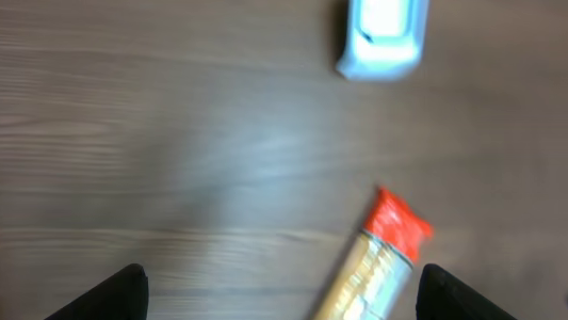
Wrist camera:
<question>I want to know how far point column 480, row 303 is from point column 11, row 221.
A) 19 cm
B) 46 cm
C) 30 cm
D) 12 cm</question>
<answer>B</answer>
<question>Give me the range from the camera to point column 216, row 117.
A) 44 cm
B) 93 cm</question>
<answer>A</answer>
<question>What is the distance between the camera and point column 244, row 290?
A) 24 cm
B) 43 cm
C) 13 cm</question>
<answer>B</answer>
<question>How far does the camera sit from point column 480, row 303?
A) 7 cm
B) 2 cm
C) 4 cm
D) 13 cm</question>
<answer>A</answer>
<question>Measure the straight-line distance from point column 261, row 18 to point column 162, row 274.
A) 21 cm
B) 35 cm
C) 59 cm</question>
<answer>B</answer>
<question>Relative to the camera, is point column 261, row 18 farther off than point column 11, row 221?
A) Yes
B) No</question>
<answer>A</answer>
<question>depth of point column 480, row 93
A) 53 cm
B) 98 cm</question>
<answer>A</answer>
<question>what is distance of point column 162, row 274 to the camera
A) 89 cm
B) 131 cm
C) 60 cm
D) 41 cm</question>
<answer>D</answer>
